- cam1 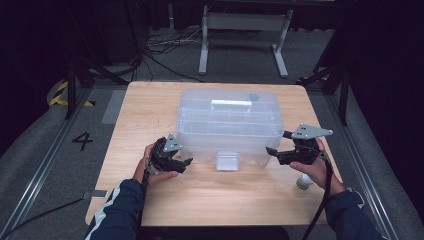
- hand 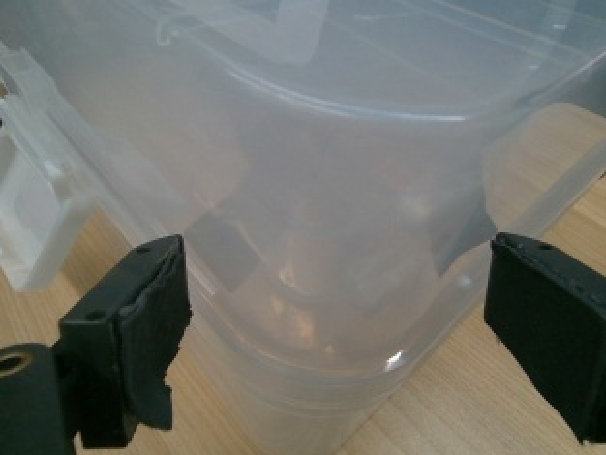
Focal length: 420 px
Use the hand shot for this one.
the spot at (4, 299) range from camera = 223 mm
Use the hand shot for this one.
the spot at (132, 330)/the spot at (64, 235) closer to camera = the spot at (132, 330)
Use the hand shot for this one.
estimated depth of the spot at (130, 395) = 66 mm
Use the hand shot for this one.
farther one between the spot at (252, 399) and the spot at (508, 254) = the spot at (252, 399)
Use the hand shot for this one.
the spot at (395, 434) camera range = 194 mm
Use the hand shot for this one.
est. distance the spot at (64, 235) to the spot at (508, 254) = 172 mm
